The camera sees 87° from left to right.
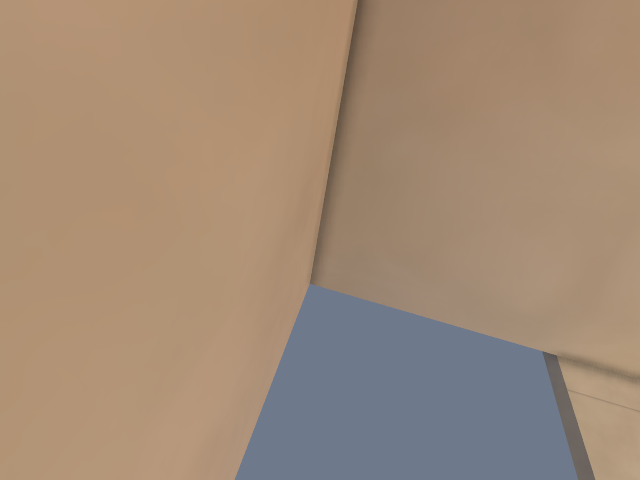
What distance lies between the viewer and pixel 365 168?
0.706 meters

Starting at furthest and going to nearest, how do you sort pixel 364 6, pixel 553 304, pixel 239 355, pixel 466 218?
1. pixel 553 304
2. pixel 466 218
3. pixel 364 6
4. pixel 239 355

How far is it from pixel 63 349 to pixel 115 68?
0.107 meters

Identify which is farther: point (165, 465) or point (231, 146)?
point (165, 465)

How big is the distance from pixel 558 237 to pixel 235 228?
0.701 metres

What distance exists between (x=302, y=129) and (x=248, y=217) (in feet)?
0.527

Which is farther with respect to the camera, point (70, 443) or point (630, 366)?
point (630, 366)

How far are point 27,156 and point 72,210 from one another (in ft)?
0.080

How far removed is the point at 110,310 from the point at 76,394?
0.037m

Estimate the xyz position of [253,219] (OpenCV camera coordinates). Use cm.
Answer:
(-6.2, -1.9, 31.4)

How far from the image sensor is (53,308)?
120 millimetres

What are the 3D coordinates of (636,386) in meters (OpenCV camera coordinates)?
(0.820, 0.380, 0.867)

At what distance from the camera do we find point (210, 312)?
0.888 feet

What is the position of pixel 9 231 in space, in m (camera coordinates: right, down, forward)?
(-0.091, -0.002, 0.098)

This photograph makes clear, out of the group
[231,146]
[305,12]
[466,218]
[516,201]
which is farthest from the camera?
[466,218]

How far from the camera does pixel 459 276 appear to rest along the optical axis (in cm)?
82.3

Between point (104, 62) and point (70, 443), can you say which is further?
point (70, 443)

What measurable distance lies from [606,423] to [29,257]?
1103 mm

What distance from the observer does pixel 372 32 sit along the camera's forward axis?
21.67 inches

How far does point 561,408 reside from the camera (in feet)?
2.743

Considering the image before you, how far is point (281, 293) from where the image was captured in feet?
1.857

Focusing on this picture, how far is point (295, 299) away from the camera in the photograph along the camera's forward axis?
2.508 feet

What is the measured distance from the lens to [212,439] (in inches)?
15.07
